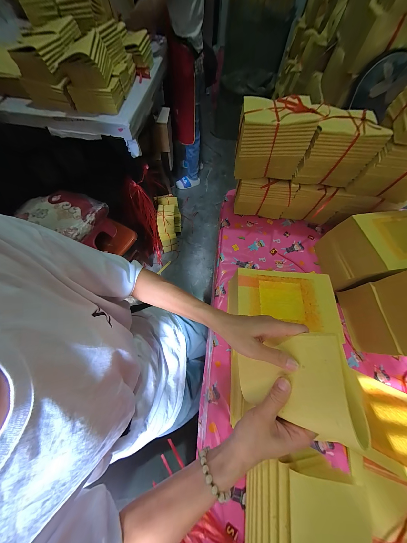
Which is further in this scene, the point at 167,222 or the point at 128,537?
the point at 167,222

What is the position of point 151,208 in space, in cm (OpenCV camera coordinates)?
(-32.2, -39.4, 106.8)

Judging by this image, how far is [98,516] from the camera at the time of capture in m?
0.227

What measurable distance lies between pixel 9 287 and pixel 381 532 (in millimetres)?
707

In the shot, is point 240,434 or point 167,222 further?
point 167,222

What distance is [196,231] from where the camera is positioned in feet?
4.829

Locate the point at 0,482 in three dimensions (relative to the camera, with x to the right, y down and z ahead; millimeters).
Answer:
(-155, 161, 132)

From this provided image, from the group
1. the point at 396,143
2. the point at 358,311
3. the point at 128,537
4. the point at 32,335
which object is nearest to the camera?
the point at 32,335

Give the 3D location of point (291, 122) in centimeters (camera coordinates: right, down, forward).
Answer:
(19.2, -32.5, 37.5)

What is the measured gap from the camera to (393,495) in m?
0.340

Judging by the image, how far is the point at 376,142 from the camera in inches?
15.49

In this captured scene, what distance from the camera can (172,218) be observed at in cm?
118.0

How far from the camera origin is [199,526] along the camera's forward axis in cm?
30.7

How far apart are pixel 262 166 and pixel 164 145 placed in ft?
3.262

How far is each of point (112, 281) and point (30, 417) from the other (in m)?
0.181

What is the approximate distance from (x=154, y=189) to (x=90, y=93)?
638mm

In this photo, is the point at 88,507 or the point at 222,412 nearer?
the point at 88,507

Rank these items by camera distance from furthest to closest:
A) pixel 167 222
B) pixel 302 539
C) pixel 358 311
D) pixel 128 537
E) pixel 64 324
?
pixel 167 222 > pixel 358 311 > pixel 302 539 > pixel 128 537 > pixel 64 324

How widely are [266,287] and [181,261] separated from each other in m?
1.048

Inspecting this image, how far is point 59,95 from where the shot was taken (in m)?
0.678

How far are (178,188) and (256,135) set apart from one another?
1375mm

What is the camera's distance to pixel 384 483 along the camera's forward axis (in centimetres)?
34.7

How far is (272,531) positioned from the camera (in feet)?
0.861
